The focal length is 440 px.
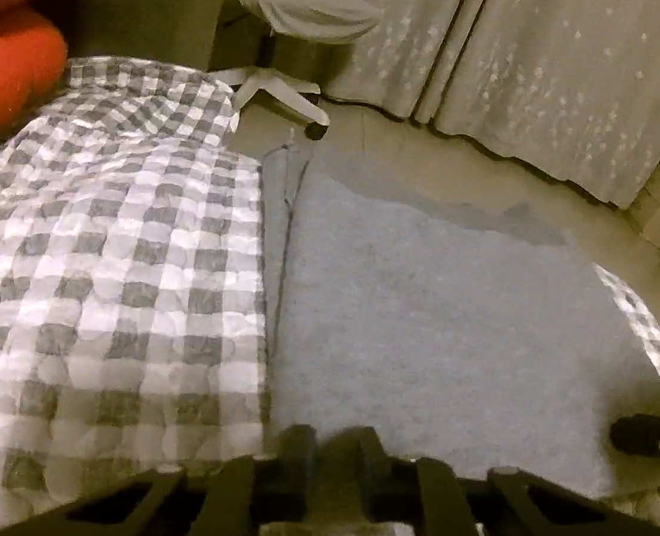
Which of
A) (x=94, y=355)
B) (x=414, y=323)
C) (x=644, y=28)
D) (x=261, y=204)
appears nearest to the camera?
(x=94, y=355)

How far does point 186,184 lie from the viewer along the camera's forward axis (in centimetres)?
29.5

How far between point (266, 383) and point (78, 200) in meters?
0.165

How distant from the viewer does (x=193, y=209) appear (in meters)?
0.273

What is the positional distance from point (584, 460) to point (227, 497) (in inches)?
7.50

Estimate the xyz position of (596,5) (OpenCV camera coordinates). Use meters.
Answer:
(1.063, -1.131, 1.353)

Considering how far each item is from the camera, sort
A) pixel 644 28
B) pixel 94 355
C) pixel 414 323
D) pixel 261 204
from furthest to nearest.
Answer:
1. pixel 644 28
2. pixel 261 204
3. pixel 414 323
4. pixel 94 355

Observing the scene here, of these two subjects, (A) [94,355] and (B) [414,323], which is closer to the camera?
(A) [94,355]

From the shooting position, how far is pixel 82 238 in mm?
220

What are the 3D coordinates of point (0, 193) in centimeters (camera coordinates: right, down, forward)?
(-22.7, -6.2, 24.6)

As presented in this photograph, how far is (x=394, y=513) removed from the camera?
3.55 inches

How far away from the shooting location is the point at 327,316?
20.5 cm

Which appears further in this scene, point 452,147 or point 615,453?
point 452,147

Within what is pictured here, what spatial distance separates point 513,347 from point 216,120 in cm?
41.2

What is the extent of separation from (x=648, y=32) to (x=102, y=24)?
6.688ft

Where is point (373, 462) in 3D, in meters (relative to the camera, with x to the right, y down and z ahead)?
(0.011, 0.049, 0.105)

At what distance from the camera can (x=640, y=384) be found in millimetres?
237

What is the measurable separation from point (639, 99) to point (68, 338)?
222.2 cm

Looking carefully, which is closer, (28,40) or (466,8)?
(28,40)

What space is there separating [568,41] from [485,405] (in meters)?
1.867

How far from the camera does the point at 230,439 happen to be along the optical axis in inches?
6.68

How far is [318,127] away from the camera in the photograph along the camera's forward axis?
1396 millimetres

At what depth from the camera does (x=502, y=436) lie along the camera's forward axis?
0.179 meters
